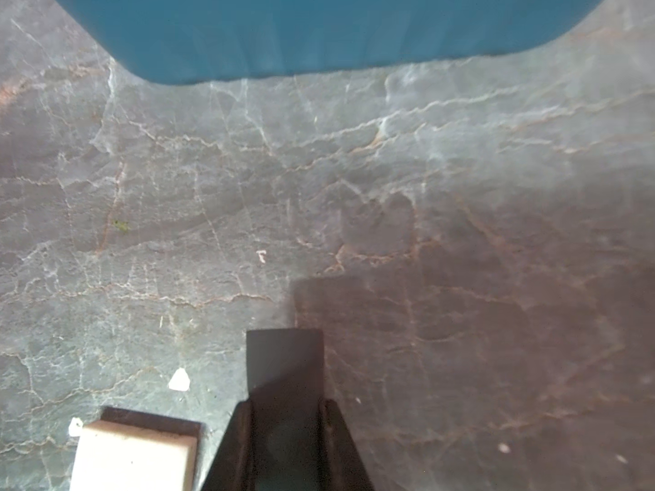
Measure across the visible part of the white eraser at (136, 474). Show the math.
Real size ≈ 4.6 cm
Edge pixels: (74, 463), (191, 484)
Size in pixels = √((191 - 74)² + (484 - 463)²) = 119 px
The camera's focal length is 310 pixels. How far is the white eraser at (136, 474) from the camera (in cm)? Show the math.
Depth = focal length × real size / size in pixels = 310 × 4.6 / 119 = 12.0 cm
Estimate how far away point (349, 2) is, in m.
0.098
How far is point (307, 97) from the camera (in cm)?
14.3
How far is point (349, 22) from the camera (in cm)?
10.7
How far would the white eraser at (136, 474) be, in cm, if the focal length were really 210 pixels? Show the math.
Depth = focal length × real size / size in pixels = 210 × 4.6 / 119 = 8.1 cm
